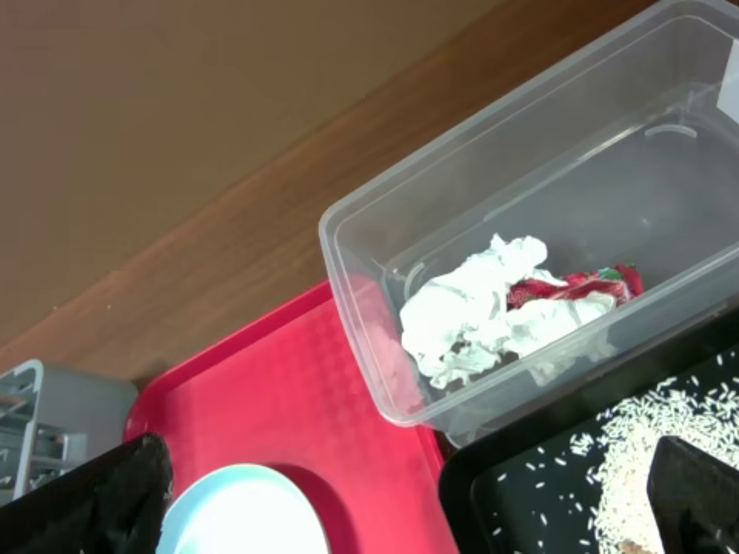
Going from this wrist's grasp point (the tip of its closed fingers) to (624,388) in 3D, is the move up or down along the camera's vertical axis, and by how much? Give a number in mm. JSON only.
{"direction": "down", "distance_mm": 39}

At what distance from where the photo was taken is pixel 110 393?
0.514 meters

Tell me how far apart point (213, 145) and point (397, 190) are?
30.7 centimetres

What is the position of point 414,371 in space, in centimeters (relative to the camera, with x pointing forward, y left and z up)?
(38.1, -3.5, -7.2)

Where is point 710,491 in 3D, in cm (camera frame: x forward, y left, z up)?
(7.2, -5.2, -3.3)

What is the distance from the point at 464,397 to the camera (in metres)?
0.278

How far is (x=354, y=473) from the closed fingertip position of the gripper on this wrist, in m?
0.316

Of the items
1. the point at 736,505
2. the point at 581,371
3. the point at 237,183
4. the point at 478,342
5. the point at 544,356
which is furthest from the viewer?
the point at 237,183

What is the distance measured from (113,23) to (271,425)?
0.395 metres

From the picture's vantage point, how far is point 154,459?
9.3 cm

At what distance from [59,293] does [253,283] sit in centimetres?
31.7

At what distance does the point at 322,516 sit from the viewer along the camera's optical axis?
15.13 inches

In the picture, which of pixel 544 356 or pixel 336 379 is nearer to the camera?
pixel 544 356

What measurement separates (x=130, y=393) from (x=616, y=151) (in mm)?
521

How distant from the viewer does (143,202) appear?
0.625 meters

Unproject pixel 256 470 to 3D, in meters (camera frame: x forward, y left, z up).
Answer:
(0.412, 0.091, -0.156)

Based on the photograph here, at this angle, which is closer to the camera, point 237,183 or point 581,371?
point 581,371

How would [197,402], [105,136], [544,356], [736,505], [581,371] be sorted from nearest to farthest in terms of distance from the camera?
[736,505] < [544,356] < [581,371] < [197,402] < [105,136]

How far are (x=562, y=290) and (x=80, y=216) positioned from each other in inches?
21.76

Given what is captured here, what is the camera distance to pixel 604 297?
13.08 inches

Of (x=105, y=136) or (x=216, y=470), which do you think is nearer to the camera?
(x=216, y=470)

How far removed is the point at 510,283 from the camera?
36.6cm

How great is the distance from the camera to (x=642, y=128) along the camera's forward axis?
40.1 centimetres

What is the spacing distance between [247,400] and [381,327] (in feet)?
0.578

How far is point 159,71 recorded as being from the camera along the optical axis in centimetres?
51.9

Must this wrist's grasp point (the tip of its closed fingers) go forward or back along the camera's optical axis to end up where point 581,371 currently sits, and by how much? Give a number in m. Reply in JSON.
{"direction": "forward", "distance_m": 0.229}

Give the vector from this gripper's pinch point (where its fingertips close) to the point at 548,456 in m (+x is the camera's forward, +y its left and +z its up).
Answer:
(0.233, -0.114, -0.086)
